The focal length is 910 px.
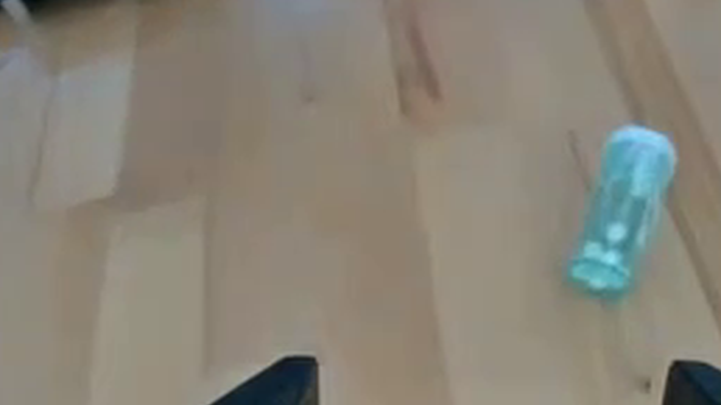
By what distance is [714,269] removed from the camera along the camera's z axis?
1.039 ft

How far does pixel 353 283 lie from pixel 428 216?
42 millimetres

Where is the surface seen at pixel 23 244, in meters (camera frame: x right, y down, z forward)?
(-0.156, 0.020, 0.430)

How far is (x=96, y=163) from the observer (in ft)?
1.490

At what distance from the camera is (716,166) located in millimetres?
346

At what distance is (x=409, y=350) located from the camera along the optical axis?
1.085 feet

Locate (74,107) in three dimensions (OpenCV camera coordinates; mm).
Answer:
(-150, -50, 490)

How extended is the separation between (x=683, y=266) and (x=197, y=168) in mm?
225

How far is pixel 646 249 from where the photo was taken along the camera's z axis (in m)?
0.326

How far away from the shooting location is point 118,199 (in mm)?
431

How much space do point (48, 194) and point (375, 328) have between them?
0.643ft

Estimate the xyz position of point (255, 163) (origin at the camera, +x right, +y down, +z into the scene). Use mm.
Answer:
(-47, -18, 422)

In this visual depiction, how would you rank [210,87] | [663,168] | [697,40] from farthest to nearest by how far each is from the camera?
[210,87], [697,40], [663,168]

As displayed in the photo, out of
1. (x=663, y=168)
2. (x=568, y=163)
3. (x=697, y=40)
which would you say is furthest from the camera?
(x=697, y=40)

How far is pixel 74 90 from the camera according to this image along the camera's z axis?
499 millimetres

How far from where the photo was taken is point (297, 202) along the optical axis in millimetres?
396

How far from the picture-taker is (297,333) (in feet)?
1.149

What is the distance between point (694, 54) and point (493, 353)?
0.168 m

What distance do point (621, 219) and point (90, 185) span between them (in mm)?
256

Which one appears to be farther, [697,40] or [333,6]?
[333,6]

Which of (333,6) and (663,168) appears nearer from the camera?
(663,168)

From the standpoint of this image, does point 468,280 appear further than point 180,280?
No

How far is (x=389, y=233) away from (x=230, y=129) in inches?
4.46
